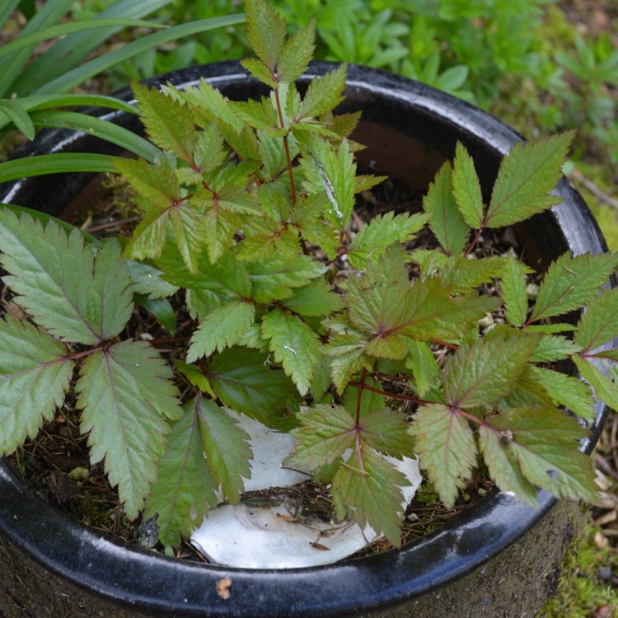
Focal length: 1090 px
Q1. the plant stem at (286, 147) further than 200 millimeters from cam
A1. yes

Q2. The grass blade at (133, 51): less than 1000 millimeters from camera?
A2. yes

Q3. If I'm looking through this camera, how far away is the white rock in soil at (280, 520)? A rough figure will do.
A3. 561 millimeters

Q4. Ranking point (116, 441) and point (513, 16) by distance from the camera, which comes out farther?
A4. point (513, 16)

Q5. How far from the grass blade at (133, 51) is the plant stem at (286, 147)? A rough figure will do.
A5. 168 millimeters

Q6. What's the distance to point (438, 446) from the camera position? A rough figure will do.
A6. 479 millimeters

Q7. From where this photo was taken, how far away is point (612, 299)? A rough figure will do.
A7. 530 millimeters

